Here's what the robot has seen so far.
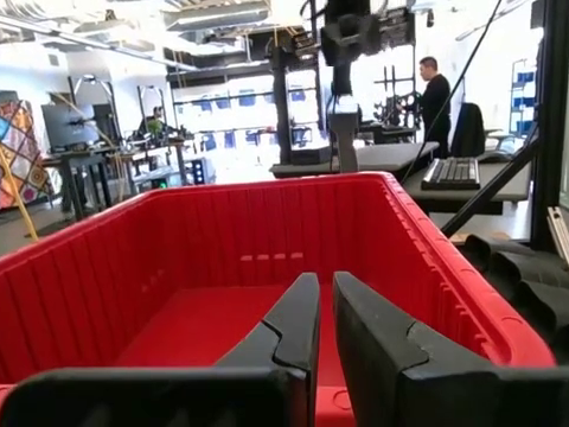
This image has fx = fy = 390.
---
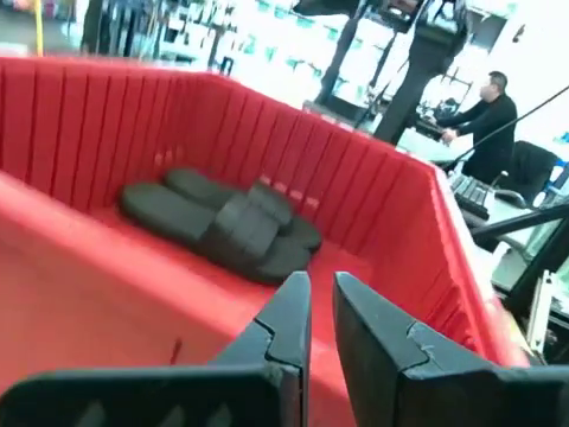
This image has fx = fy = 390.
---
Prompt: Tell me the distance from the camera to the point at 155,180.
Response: 636 millimetres.

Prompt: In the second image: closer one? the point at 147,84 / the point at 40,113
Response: The point at 40,113.

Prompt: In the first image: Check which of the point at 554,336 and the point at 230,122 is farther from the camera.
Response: The point at 230,122.

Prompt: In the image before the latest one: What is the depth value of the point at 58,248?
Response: 441 millimetres.

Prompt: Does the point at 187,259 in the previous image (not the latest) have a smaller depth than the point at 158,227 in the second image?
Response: No.

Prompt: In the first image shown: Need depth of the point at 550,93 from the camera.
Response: 681 millimetres.

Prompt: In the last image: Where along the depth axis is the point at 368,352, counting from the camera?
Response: 74 millimetres.

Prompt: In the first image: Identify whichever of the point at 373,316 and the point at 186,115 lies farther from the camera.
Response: The point at 186,115.

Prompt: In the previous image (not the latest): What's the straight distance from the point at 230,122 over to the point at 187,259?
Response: 5466 millimetres.

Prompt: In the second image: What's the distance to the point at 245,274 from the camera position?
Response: 502 millimetres.

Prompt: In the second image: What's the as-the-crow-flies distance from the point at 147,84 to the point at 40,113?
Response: 170 millimetres.

